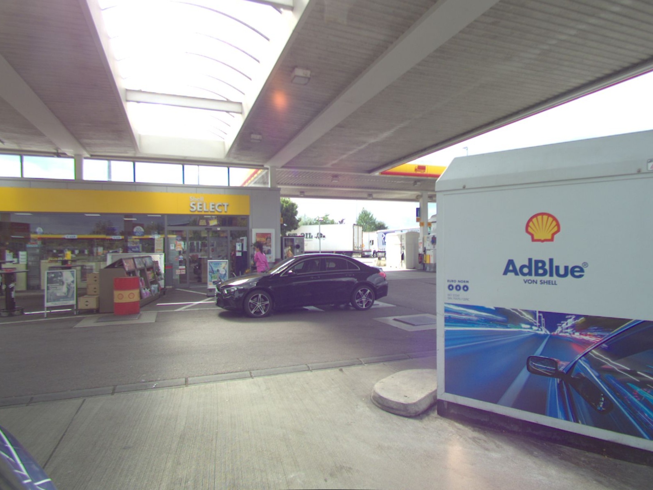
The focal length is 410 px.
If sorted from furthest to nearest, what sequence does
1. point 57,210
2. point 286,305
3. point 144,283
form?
point 57,210, point 144,283, point 286,305

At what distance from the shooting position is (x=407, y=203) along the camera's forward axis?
3129 centimetres

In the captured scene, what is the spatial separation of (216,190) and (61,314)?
7.51 m

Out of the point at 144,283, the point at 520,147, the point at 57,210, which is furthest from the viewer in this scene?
the point at 57,210

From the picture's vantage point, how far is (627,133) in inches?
111

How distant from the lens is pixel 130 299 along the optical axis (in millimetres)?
9952

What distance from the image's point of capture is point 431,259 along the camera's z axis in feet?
82.2

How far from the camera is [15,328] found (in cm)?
866

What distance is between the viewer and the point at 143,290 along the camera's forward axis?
479 inches

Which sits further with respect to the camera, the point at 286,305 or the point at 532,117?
the point at 286,305

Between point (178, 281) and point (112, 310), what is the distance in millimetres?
5948

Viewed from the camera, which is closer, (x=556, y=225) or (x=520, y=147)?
(x=556, y=225)

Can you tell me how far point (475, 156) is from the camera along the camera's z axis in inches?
139

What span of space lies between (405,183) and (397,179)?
1.42 meters

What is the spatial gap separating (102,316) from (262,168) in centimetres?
934

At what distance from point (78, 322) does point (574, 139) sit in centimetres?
999

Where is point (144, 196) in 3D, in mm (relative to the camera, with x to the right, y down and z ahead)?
(-6900, -1784, 15549)

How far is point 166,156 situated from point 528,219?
576 inches

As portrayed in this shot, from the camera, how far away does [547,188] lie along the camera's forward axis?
10.2ft

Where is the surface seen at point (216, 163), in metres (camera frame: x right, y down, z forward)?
(-4.55, -3.30, 16.95)

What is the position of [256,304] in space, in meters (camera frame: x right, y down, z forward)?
(-1.63, 1.34, 9.49)

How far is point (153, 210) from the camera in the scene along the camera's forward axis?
15657 mm

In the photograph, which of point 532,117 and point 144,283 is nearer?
point 532,117
